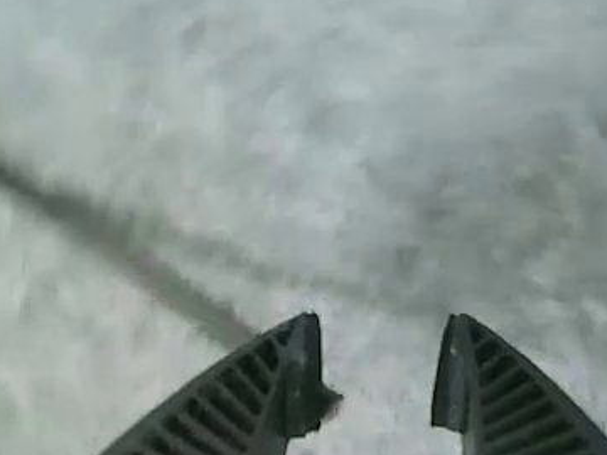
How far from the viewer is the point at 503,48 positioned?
14.3 cm

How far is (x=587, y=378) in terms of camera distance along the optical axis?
145 mm

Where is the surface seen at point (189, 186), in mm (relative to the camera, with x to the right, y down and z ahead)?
(-23, -8, 157)

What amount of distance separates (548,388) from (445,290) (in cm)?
4.4

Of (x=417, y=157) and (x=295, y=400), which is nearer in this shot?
(x=295, y=400)

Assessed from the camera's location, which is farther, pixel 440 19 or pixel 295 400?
pixel 440 19

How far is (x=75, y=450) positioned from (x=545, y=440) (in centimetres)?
11.0

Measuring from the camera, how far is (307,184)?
6.01 inches

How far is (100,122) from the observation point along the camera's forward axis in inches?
6.28

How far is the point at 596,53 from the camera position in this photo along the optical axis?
0.14m

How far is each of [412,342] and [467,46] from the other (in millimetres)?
59

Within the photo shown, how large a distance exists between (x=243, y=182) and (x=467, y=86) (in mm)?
48

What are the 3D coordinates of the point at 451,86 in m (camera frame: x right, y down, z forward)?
(0.028, -0.027, 0.146)

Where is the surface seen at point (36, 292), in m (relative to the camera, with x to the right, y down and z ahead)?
(-0.056, 0.014, 0.167)

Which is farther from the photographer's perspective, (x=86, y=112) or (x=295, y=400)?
(x=86, y=112)

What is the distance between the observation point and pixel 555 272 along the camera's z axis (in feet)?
0.47

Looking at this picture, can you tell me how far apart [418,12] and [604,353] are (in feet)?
0.24

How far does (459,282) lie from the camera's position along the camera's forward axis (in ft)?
0.49

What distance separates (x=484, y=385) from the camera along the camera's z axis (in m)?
0.11

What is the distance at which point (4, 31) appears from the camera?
6.34 inches

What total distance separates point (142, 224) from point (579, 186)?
0.287ft
